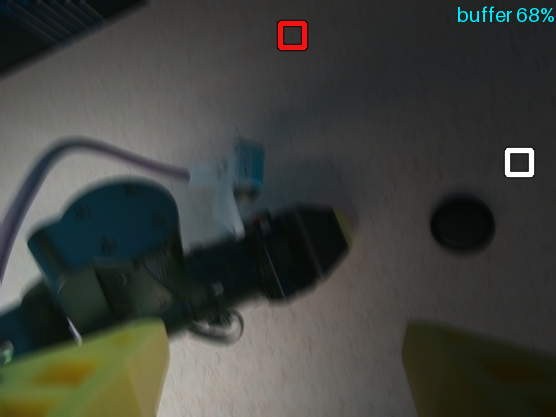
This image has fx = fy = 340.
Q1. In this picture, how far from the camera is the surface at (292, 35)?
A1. 40.2 centimetres or so.

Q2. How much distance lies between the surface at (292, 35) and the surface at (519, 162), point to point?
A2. I'd say 27.7 centimetres.

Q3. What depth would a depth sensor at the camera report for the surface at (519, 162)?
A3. Roughly 28.8 centimetres from the viewpoint.

